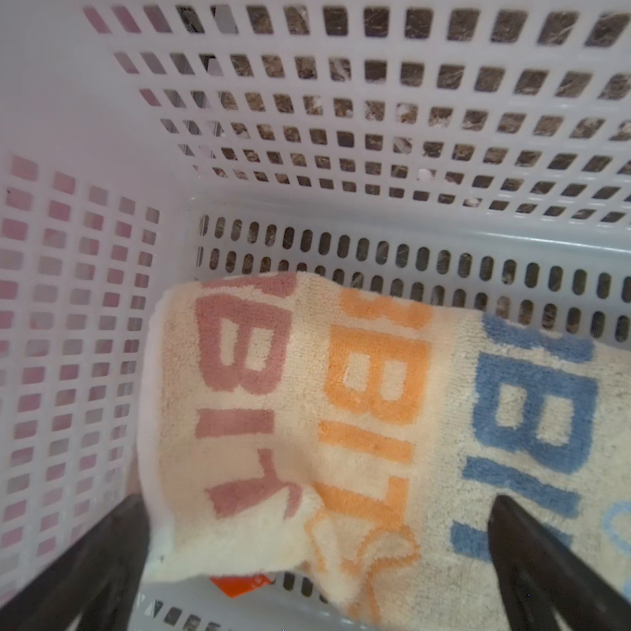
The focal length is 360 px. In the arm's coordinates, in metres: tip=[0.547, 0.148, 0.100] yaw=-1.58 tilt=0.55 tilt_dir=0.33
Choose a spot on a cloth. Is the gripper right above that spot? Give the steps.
Cloth: at (344, 416)
Where the gripper would land: (339, 443)
Error right in the image ≈ 0.003 m
Error up in the image ≈ 0.011 m
Image right, in the arm's axes = (cos(yaw), sin(yaw)) = (cos(-1.58), sin(-1.58)) = (-0.009, -1.000)
Image up, in the arm's axes = (-sin(yaw), cos(yaw)) = (1.000, -0.009)
Move = error right * image right + error up * image up = 0.003 * (-0.009, -1.000) + 0.011 * (1.000, -0.009) = (0.011, -0.003) m
New position = tip + move = (0.547, 0.148) + (0.011, -0.003) = (0.558, 0.145) m
Distance to move = sqrt(0.011^2 + (-0.003)^2) = 0.011 m
Lined up (within 0.02 m)? 0.011 < 0.02, so yes
